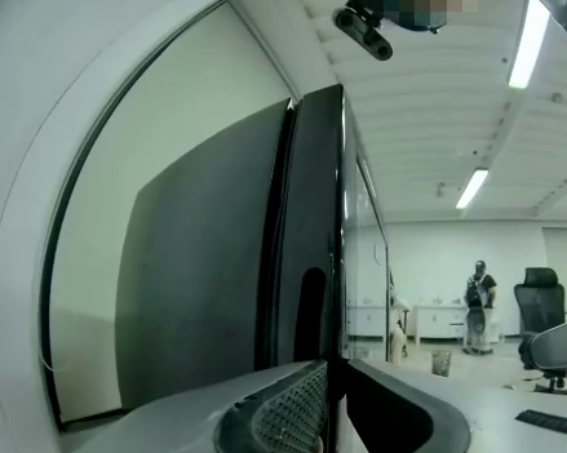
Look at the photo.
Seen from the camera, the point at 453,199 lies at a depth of 10 feet.
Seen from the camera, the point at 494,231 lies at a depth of 9 feet.
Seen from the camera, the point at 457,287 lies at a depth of 9 feet.
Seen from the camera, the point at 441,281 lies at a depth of 10 feet.
